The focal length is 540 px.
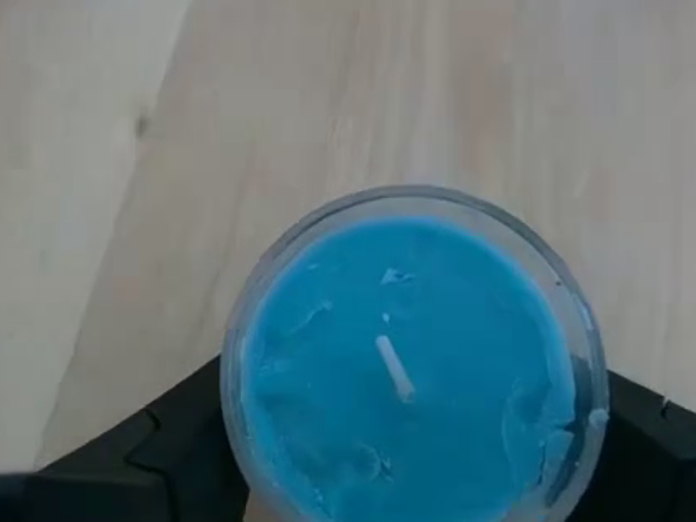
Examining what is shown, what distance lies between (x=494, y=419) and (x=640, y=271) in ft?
0.30

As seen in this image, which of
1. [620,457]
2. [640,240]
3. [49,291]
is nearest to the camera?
[620,457]

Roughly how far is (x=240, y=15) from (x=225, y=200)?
0.06 m

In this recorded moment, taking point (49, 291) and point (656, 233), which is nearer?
point (49, 291)

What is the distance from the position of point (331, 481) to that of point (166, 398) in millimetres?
26

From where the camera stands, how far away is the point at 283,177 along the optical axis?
0.447ft

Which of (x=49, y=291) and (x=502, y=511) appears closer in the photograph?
(x=502, y=511)

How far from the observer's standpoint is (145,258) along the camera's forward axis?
12.5 cm

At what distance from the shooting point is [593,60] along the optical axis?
16.3 cm

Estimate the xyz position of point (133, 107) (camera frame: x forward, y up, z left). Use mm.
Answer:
(137, 40, 56)

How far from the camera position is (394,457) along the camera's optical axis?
7.3cm

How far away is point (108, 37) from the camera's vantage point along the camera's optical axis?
14.3 centimetres

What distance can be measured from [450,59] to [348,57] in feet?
0.10

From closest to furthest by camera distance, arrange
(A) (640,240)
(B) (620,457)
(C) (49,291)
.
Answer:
(B) (620,457) < (C) (49,291) < (A) (640,240)

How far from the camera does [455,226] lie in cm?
7.7

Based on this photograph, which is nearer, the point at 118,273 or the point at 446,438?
the point at 446,438

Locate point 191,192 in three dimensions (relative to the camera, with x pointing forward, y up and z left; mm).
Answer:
(132, 17, 39)

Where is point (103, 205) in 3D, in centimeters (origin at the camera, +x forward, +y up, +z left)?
(12.8, 1.3, 5.9)

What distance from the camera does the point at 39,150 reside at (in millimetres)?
130

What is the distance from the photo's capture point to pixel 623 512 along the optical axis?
0.230ft

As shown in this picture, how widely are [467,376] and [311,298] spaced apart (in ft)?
0.08

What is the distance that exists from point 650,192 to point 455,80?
62 mm

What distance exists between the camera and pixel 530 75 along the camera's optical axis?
0.517 ft
